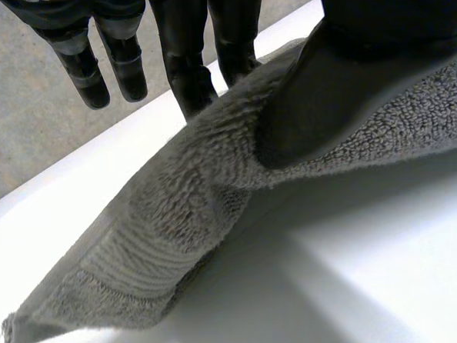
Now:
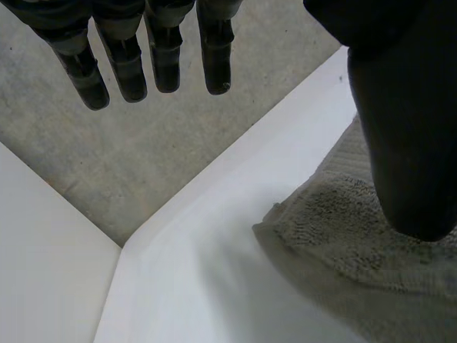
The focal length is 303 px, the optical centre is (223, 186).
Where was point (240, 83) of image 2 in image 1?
[108, 87]
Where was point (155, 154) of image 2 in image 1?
[22, 136]
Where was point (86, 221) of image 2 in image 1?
out of view
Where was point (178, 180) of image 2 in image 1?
[44, 160]
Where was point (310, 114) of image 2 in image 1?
[148, 130]
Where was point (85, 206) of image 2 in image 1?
out of view
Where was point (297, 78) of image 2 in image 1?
[158, 90]
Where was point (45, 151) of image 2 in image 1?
out of view
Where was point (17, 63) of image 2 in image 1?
out of view
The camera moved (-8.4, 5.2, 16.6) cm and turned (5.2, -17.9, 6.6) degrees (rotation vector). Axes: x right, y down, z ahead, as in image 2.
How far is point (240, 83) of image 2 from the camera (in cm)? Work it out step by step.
Same point in image 1: (108, 87)
Lens distortion: small
Corrected for the turn = (108, 87) rotated by (-5.2, 17.9, -6.6) degrees = (201, 130)
Disparity in y = 130 - 83 = 47 px
Pixels from centre = 130 - 186 = -56 px
Depth = (focal length * move down - pixels from centre * move ahead) / disparity = (303 * 5.2 - (-56) * 16.6) / 47 = (1575.6 - (-929.6)) / 47 = 2505.2 / 47 = 53.3 cm
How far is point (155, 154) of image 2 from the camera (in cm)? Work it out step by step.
Same point in image 1: (22, 136)
Lens distortion: small
Corrected for the turn = (22, 136) rotated by (-5.2, 17.9, -6.6) degrees = (137, 184)
Disparity in y = 184 - 154 = 30 px
Pixels from centre = 184 - 186 = -2 px
Depth = (focal length * move down - pixels from centre * move ahead) / disparity = (303 * 5.2 - (-2) * 16.6) / 30 = (1575.6 - (-33.2)) / 30 = 1608.8 / 30 = 53.6 cm
